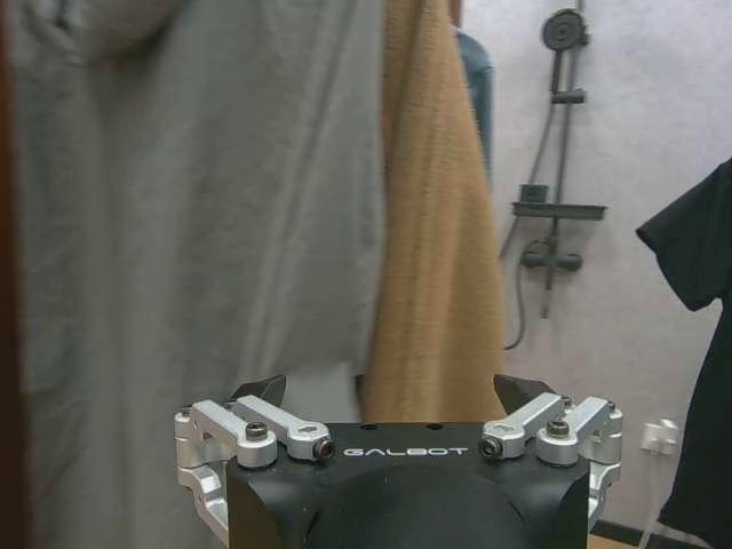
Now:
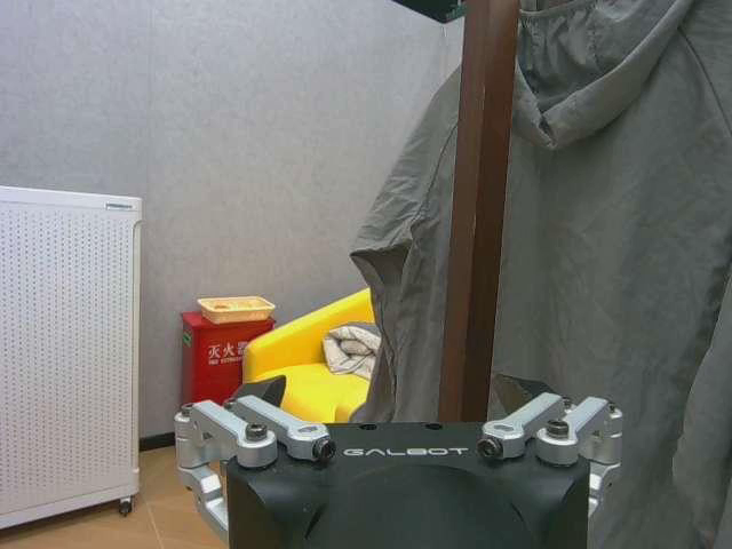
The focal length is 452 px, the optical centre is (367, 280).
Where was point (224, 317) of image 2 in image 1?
out of view
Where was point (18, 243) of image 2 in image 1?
out of view
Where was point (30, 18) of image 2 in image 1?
out of view
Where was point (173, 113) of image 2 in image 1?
out of view
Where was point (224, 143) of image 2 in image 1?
out of view
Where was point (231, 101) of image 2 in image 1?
out of view
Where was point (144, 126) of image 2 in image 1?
out of view
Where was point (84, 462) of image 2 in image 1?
out of view
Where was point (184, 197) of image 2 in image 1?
out of view
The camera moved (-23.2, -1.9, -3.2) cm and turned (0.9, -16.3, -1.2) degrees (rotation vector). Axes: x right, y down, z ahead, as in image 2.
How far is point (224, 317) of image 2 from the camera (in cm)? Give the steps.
Match in image 1: out of view, so can't triangulate
Estimated depth ≈ 162.1 cm
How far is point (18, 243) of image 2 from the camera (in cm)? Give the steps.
Match in image 1: out of view, so can't triangulate
Estimated depth ≈ 107.7 cm
